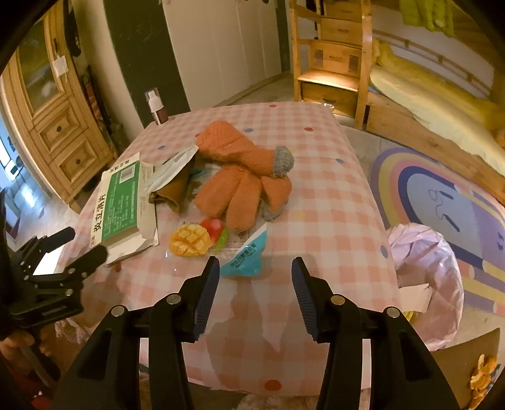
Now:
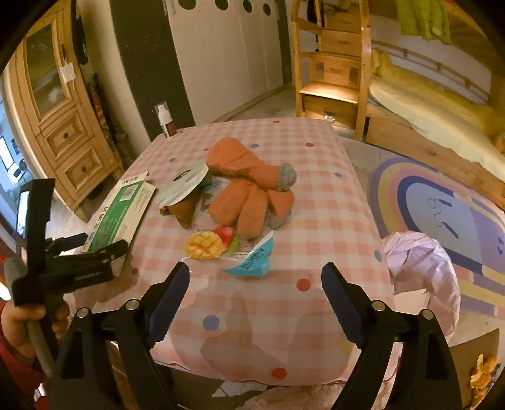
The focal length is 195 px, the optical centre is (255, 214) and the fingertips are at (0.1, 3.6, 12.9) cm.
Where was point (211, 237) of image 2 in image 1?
[198, 231]
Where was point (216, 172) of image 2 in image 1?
[206, 157]
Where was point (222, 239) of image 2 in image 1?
[209, 233]
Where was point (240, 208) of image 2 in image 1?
[230, 198]
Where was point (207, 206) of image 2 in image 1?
[194, 195]
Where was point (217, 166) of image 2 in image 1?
[207, 151]
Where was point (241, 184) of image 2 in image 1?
[232, 170]
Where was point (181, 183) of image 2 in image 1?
[166, 166]
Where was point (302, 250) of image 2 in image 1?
[301, 245]
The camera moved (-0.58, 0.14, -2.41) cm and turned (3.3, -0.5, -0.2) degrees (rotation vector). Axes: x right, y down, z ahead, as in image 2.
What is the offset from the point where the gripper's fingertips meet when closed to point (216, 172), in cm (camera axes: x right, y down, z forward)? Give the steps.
Match in image 1: (206, 157)
Lens distortion: small
Corrected for the turn = (206, 157) rotated by (-3.3, 0.5, 0.2) degrees = (209, 169)
Disparity in x = 209 - 216 = -7 px, too small to triangulate
Depth by eye ~ 26.0 cm
Right of the camera ~ -5.3 cm
Down from the camera ~ -5.9 cm
Offset = (right, down, depth) - fingertips = (-5.3, -5.9, 26.0) - (0.1, 3.6, 12.9) = (-5.4, -9.5, 13.1) cm
Is that point where the fingertips would close? no
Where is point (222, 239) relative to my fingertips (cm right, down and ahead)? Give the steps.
Match in image 1: (209, 233)
Lens distortion: small
Corrected for the turn = (209, 233) rotated by (-3.3, 0.5, 0.2) degrees = (210, 244)
Disparity in x = 210 - 222 = -12 px
Pixels from centre = 210 - 255 = -45 px
Depth = (focal length * move right - pixels from centre * move ahead) / disparity = (195 * (-0.58) - (-45) * (-2.41)) / (-12) = (-113.1 - 108.45) / (-12) = -221.55 / (-12) = 18.5 cm
Right of the camera = (x - centre x) * depth / focal length = (222 - 255) * 18.5 / 195 = -3.1 cm
Down from the camera = (y - centre y) * depth / focal length = (239 - 214) * 18.5 / 195 = 2.4 cm
Offset = (right, down, depth) - fingertips = (-3.1, 2.4, 18.5) - (0.1, 3.6, 12.9) = (-3.2, -1.2, 5.6) cm
Is that point where the fingertips would close? no
